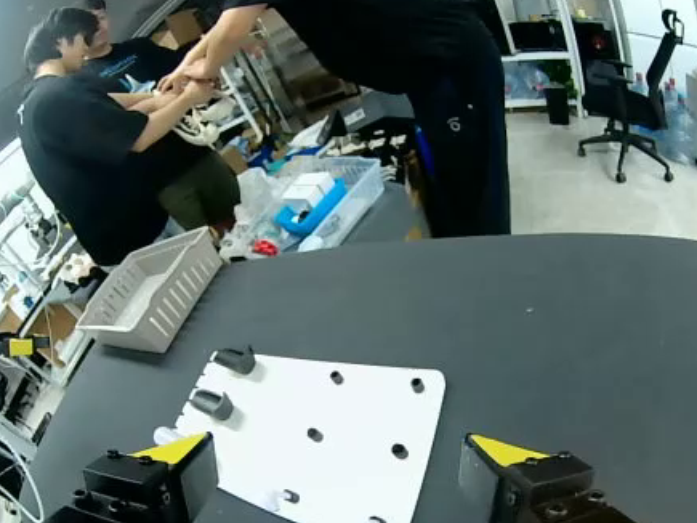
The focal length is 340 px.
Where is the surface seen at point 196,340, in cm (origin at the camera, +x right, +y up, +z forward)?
(-23.2, -11.5, 46.7)

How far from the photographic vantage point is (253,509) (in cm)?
23.7

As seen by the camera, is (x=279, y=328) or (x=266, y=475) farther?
(x=279, y=328)

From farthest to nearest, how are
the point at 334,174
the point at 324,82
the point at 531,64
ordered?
the point at 324,82 → the point at 531,64 → the point at 334,174

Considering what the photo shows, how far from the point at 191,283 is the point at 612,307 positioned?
612mm

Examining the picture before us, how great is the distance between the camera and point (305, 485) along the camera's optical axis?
236 millimetres

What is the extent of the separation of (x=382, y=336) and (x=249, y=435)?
0.17 metres

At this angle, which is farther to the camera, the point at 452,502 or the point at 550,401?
the point at 550,401

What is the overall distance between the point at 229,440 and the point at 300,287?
22.6 cm

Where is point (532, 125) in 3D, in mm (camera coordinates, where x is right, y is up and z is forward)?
(1490, 1166, 2329)

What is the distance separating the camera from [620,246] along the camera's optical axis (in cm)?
30.3

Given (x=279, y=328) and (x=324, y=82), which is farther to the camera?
(x=324, y=82)

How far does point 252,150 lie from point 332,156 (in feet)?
7.87

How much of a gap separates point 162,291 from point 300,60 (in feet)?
17.13

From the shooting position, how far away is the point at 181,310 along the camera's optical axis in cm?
52.6

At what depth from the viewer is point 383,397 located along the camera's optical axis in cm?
27.8

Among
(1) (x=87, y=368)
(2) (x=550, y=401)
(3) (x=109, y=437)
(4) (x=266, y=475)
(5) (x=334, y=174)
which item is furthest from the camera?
(5) (x=334, y=174)

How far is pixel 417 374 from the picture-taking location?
0.28 m

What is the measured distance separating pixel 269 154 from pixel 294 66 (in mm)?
2260

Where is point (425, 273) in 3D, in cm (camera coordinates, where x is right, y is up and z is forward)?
(9.0, -1.3, 39.0)

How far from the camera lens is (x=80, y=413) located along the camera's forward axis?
18.02 inches

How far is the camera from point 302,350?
0.37 m

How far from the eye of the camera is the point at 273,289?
485 millimetres
